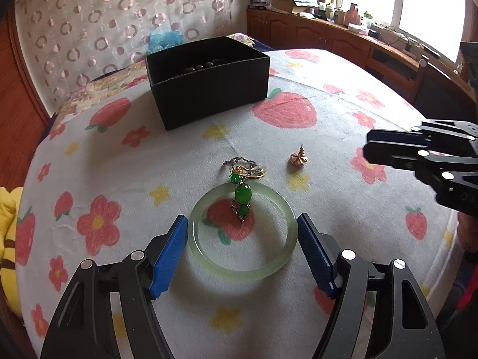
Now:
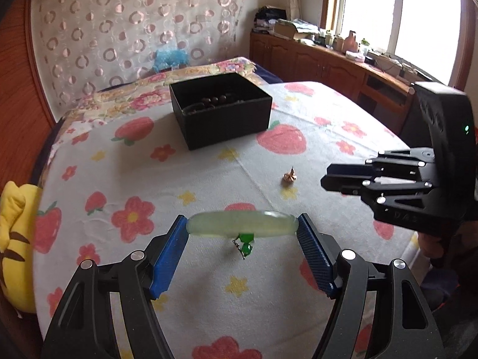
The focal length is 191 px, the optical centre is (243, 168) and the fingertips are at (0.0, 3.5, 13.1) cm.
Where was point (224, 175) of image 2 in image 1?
[209, 161]
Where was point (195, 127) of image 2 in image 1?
[171, 98]
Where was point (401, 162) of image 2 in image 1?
[450, 133]
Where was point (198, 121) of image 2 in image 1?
[174, 90]
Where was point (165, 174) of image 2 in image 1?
[137, 163]
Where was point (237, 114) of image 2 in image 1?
[224, 79]
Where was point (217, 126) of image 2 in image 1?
[200, 95]
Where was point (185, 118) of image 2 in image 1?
[156, 88]
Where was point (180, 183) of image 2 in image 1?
[153, 175]
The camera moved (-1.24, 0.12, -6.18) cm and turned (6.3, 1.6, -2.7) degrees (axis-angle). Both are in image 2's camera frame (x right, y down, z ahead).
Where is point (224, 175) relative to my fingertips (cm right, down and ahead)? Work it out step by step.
Match in image 1: (209, 161)
Lens distortion: small
With the camera's turn undone = (209, 161) rotated by (-6.3, -1.6, 2.7) degrees = (203, 180)
Shift in x = 203 − 224 = -21 px
Pixels from centre = 203 − 243 = -40 px
Depth = (focal length × move right − pixels from centre × move ahead) ÷ shift = (191 × (-1.24) − (-40) × (-6.18)) ÷ (-21) = (-236.84 − 247.2) ÷ (-21) = -484.04 ÷ (-21) = 23.0 cm
Right of the camera = (x − centre x) × depth ÷ focal length = (224 − 243) × 23.0 ÷ 191 = -2.3 cm
Down from the camera = (y − centre y) × depth ÷ focal length = (175 − 168) × 23.0 ÷ 191 = 0.8 cm
Offset = (right, down, depth) − fingertips = (-2.3, 0.8, 23.0) − (0.0, 3.5, 13.1) = (-2.3, -2.7, 9.9) cm
Would closing now pinch that exact spot? no
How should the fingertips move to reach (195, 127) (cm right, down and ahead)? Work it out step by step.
Match in image 1: (171, 98)
Lens distortion: too large to triangulate
Depth by eye ≈ 23.2 cm
Right of the camera ≈ -6.0 cm
Down from the camera ≈ -5.2 cm
Offset = (right, down, depth) − fingertips = (-6.0, -5.2, 23.2) − (0.0, 3.5, 13.1) = (-6.0, -8.7, 10.1) cm
Would closing now pinch that exact spot? no
